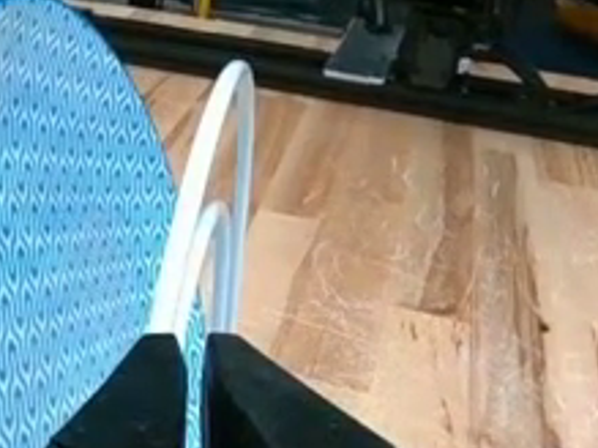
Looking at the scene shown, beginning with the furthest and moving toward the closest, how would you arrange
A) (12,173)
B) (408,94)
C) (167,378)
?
(408,94) → (12,173) → (167,378)

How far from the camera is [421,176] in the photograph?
67.0 centimetres

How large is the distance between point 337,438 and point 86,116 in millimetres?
202

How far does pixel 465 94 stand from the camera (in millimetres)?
792

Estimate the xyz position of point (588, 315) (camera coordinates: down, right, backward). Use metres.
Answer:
(0.050, 0.154, -0.535)

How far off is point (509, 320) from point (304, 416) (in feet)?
1.47

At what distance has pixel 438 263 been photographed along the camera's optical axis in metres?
0.56

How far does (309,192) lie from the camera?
24.45 inches

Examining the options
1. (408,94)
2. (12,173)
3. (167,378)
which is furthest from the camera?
(408,94)

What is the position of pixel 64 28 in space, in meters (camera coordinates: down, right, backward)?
(-0.058, -0.070, -0.256)

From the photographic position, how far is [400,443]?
0.41 metres

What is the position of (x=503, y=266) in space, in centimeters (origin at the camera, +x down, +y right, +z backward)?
(2.5, 11.7, -56.8)

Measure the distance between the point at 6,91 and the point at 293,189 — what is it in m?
0.41

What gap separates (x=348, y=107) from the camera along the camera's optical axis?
0.77 meters

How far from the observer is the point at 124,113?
0.963 feet

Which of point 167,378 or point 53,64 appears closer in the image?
point 167,378

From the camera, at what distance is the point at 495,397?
1.487 ft

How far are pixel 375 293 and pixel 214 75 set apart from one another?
0.34 metres

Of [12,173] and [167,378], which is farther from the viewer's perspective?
[12,173]

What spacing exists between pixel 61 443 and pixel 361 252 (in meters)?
0.49

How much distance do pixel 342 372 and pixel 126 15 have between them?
0.54 metres

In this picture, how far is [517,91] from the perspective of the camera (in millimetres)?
807
